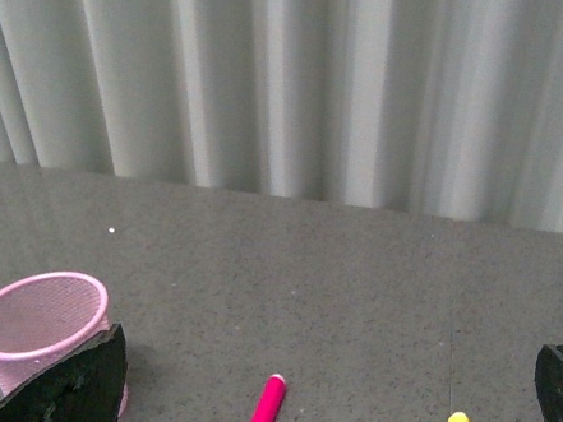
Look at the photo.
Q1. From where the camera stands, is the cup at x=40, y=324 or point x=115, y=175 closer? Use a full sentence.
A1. The nearer to the camera, of the cup at x=40, y=324 and point x=115, y=175, is the cup at x=40, y=324.

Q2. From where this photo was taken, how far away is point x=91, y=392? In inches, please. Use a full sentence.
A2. From the lens, point x=91, y=392 is about 3.3 in away.

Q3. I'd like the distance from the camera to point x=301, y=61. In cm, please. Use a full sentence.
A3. The estimated depth of point x=301, y=61 from the camera is 63.3 cm.

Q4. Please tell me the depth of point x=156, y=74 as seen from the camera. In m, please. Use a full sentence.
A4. The depth of point x=156, y=74 is 0.705 m.

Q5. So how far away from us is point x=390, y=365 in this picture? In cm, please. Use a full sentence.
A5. The distance between the lens and point x=390, y=365 is 42.2 cm.

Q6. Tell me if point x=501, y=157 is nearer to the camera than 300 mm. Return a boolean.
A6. false

